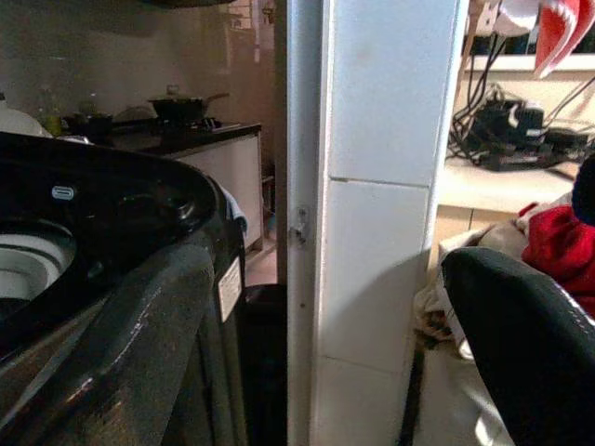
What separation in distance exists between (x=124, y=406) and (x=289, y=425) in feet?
2.051

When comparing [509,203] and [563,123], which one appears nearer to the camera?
[509,203]

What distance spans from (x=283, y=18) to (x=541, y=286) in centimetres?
43.0

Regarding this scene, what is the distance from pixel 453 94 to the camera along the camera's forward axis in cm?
37.3

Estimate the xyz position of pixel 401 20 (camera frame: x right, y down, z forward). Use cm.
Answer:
(9.8, -19.9, 36.0)

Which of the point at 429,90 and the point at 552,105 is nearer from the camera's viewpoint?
the point at 429,90

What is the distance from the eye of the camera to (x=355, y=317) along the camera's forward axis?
502mm

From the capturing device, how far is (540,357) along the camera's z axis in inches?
2.57

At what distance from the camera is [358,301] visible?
1.613 feet

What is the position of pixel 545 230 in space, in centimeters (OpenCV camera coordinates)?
(20.8, 0.4, 31.7)

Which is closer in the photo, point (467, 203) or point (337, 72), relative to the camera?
point (337, 72)

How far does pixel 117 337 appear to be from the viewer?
0.197ft

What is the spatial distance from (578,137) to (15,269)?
98.9 cm

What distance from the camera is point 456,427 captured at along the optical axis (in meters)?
0.392

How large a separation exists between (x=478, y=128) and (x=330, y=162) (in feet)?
1.987

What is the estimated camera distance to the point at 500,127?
2.802 feet

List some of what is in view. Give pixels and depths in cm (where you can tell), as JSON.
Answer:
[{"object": "dark pan", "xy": [181, 104]}, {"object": "white tiled pillar", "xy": [372, 186], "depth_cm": 42.8}]

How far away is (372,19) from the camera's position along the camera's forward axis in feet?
1.200
